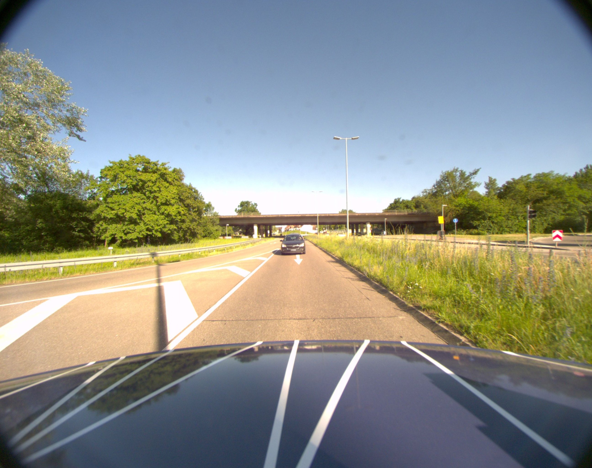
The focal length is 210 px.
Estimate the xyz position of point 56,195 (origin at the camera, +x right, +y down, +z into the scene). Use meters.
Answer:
(-28.13, -4.80, 24.35)

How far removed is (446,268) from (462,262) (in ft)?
1.28

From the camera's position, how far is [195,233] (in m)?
29.9

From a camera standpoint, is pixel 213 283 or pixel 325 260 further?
pixel 325 260

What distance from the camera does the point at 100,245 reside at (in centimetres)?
3114

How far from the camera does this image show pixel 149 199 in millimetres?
22774

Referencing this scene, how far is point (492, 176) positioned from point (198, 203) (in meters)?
71.7

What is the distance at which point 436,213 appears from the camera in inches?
2132

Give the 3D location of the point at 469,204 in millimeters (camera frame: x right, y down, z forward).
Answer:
(40608, -7357, 48846)

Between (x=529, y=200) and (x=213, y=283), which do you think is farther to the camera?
(x=529, y=200)

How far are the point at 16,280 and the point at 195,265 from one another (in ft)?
21.7

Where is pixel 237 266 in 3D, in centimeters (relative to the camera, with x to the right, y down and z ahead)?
(-316, 160, 1104)

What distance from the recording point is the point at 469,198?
4930 cm

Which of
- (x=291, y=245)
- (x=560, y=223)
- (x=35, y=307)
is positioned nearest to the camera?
(x=35, y=307)

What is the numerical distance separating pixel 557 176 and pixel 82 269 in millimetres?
79669

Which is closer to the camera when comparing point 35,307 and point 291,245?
point 35,307

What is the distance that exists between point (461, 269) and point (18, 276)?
1622cm

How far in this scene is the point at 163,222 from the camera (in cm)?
2303

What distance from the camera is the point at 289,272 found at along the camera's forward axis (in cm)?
862

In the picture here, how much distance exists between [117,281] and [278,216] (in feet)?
173

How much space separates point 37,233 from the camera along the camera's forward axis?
23.3 metres

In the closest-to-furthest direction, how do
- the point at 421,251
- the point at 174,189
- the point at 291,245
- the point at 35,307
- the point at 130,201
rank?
the point at 35,307, the point at 421,251, the point at 291,245, the point at 130,201, the point at 174,189

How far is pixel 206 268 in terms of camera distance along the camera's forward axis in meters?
10.9
